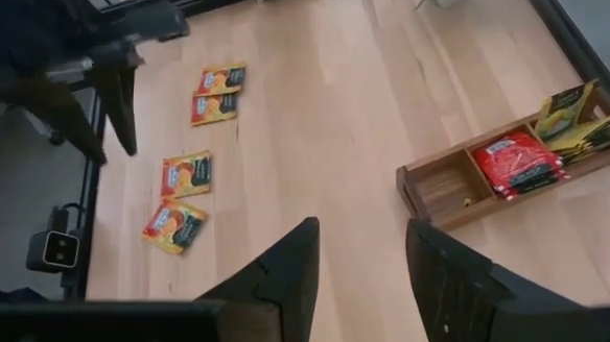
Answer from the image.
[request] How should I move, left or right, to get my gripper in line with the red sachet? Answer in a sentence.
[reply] Pretty sure it's right.
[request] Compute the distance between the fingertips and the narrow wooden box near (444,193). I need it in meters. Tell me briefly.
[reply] Close to 0.325 m.
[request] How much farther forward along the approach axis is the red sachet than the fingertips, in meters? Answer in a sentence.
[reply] That'd be 0.246 m.
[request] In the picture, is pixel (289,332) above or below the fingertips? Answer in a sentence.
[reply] In the picture, pixel (289,332) is below the fingertips.
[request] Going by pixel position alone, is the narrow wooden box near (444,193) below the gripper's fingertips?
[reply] No.
